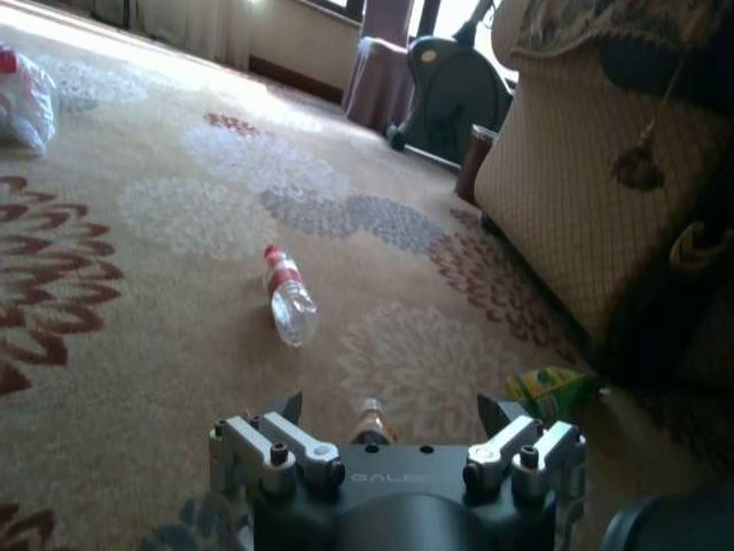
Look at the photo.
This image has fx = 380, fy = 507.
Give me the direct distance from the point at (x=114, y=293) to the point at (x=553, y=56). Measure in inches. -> 40.4 in.
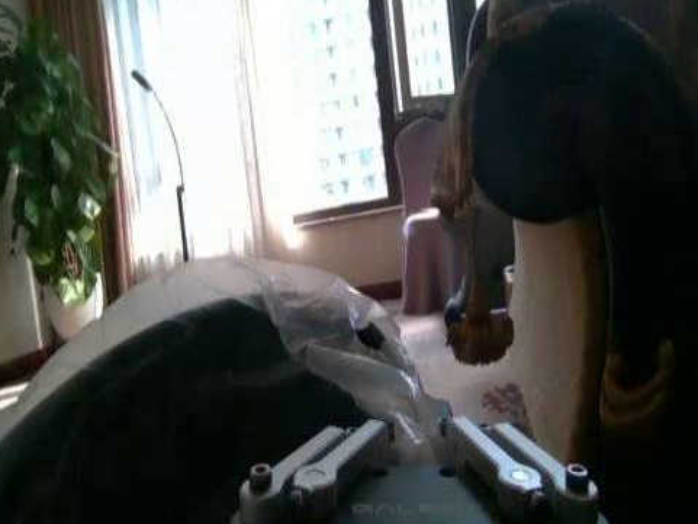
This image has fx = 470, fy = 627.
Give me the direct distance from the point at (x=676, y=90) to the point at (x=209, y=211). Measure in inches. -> 127.1 in.
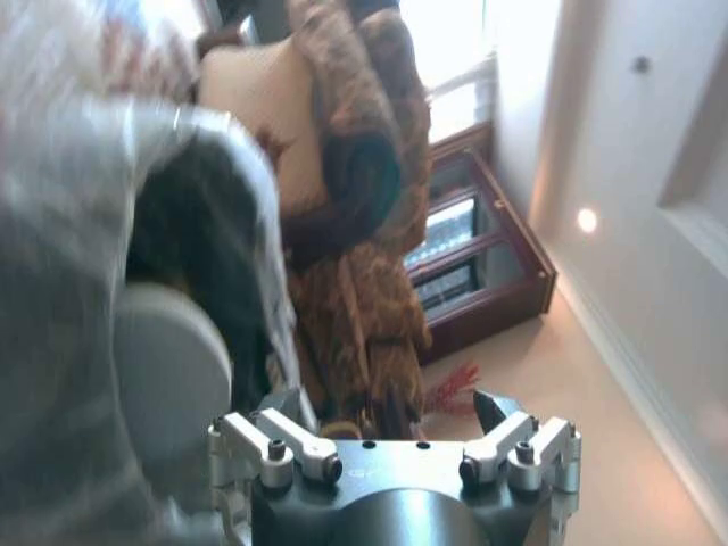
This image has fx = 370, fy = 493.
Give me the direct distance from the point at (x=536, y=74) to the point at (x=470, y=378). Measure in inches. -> 75.7 in.
